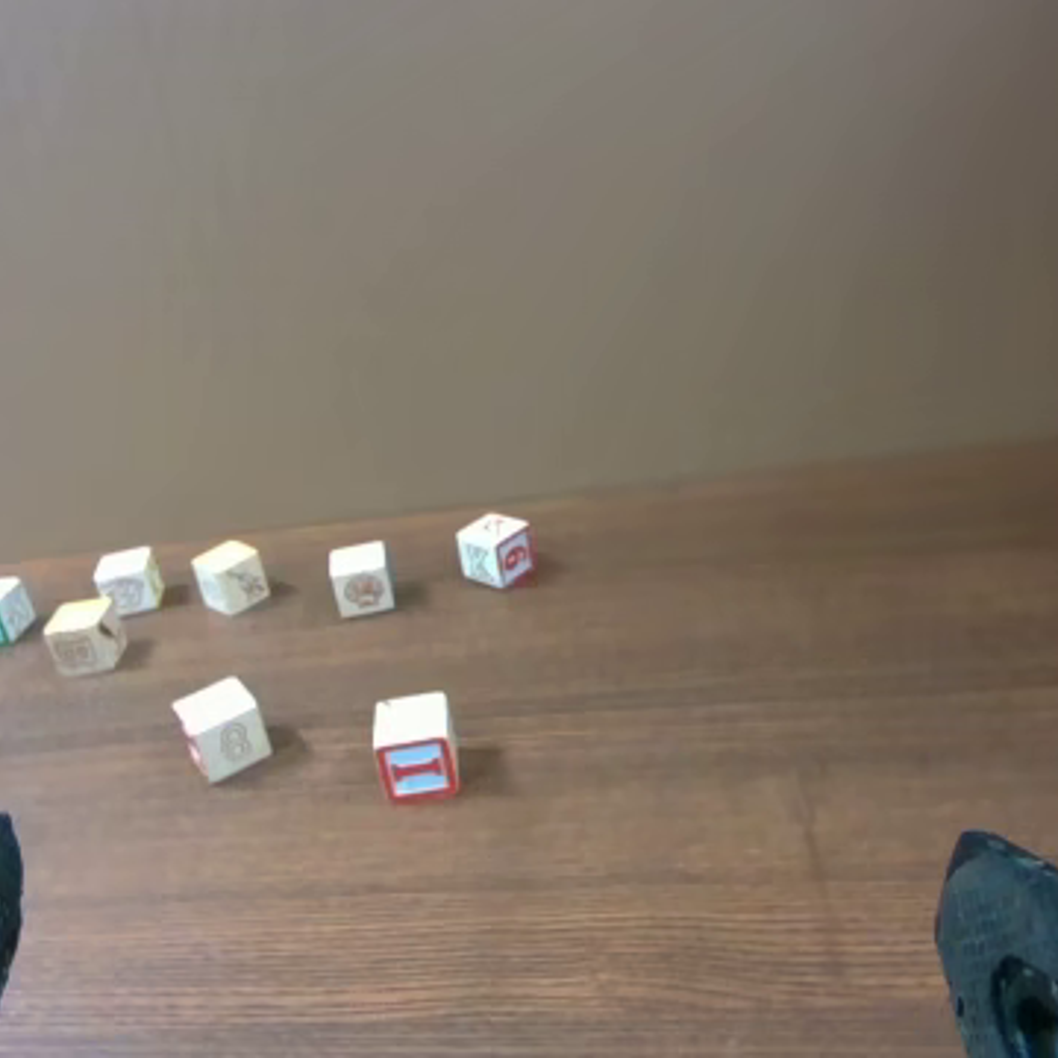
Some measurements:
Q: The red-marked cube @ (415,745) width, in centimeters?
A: 3.0 cm
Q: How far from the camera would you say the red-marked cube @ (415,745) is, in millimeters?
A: 374 mm
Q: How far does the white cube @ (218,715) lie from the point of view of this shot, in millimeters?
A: 410 mm
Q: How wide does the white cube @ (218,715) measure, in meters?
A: 0.030 m
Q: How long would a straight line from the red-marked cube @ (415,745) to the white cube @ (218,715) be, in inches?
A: 3.7 in
